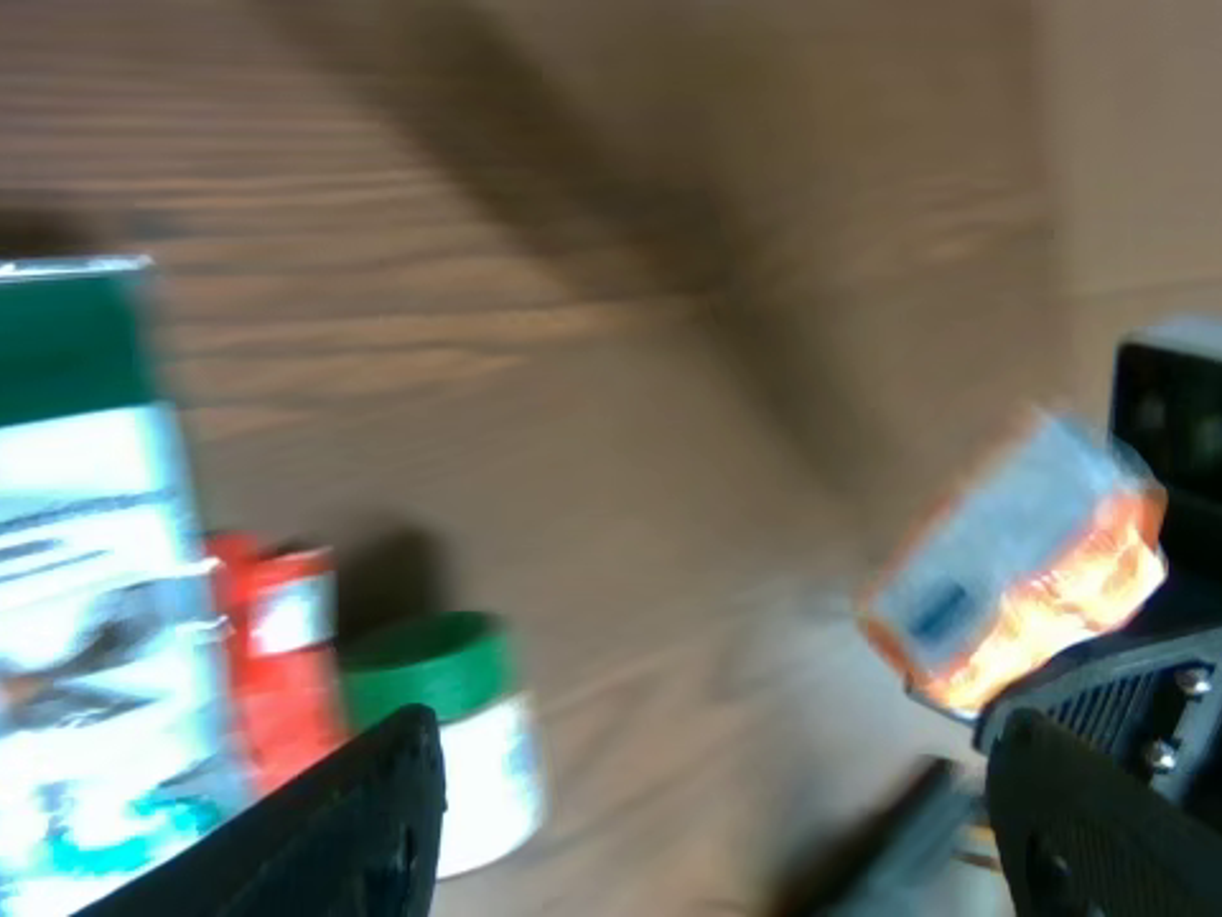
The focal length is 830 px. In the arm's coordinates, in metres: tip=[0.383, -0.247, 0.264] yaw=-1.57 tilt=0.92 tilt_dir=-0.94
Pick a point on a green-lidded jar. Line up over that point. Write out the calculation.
Green-lidded jar: at (436, 661)
Where the gripper would land: (165, 582)
Gap right in the image ≈ 0.080 m
Gap up in the image ≈ -0.033 m
Image right, in the arm's axes = (cos(yaw), sin(yaw)) = (cos(-1.57), sin(-1.57)) = (0.001, -1.000)
Image up, in the arm's axes = (-sin(yaw), cos(yaw)) = (1.000, 0.001)
Move = gap right × image right + gap up × image up = 0.080 × (0.001, -1.000) + (-0.033) × (1.000, 0.001) = (-0.033, -0.080) m
Target = tip + move = (0.383, -0.247) + (-0.033, -0.080) = (0.350, -0.327) m
Length of the move = √((-0.033)² + (-0.080)²) = 0.087 m
Lined up before the move (within 0.02 m)? 0.087 ≥ 0.02, so no
